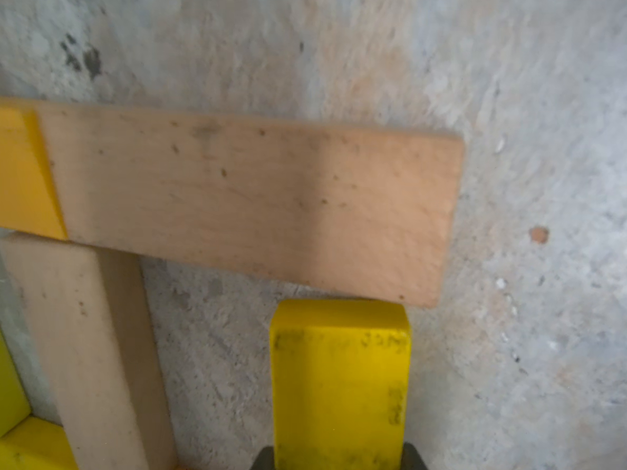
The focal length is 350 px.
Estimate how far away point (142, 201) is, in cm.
7.8
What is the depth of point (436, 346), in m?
0.087
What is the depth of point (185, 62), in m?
0.078
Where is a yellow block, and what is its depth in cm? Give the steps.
Position in the image: (338, 342)
Edge pixels: (274, 428), (403, 428)
Size in the image = 403 - 274 = 129 px
Real size ≈ 2.8 cm
Distance from the camera = focal length * real size / size in the image = 350 * 2.8 / 129 = 7.6 cm
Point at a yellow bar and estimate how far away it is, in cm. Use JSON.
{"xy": [25, 461], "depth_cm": 13.4}
